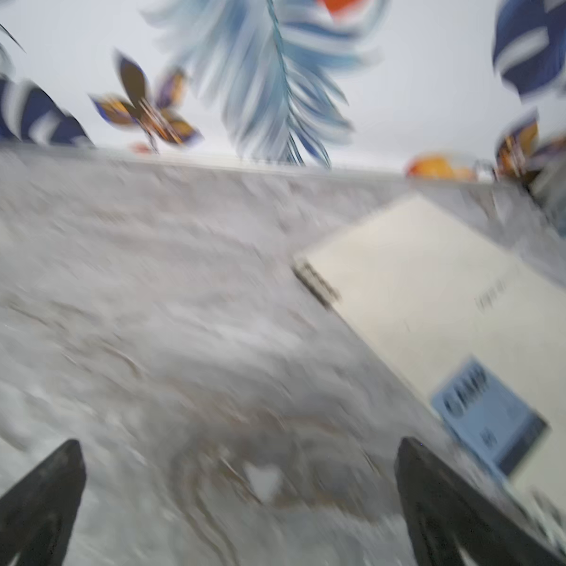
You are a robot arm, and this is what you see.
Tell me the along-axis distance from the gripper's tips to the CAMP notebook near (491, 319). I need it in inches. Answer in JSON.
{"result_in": 6.2}

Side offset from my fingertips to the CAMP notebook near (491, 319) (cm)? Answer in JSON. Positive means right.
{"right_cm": 20.2}

